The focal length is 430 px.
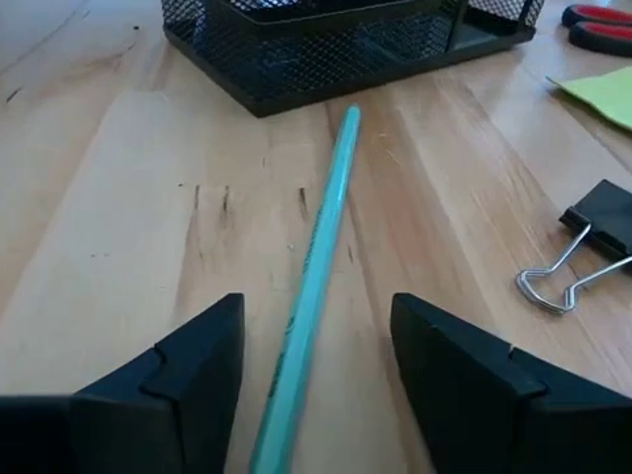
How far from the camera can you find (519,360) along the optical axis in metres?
0.071

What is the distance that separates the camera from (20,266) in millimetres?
103

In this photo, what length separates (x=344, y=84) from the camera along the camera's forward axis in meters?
0.175

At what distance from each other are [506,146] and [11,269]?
0.163 m

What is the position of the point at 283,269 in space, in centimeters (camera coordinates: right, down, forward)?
(-0.9, 0.9, 11.2)

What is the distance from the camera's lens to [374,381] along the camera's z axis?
9.0 cm

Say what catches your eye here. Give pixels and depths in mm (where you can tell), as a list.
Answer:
- thin teal pen (319, 257): 109 mm
- black mesh organizer (320, 46)
- binder clip (603, 244): 121 mm

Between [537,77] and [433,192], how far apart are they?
0.369 feet

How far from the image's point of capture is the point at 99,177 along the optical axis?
0.130m

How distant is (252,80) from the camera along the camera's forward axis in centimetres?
16.5

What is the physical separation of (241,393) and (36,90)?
0.152 m

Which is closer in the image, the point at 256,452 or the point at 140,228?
the point at 256,452

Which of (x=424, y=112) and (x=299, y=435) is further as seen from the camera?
(x=424, y=112)

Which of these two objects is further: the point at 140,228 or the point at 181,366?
the point at 140,228

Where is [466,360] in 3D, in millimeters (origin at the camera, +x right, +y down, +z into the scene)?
(25, 21, 73)

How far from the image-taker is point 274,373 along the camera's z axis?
0.089 m

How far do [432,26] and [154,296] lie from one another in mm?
176

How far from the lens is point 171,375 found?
0.062m
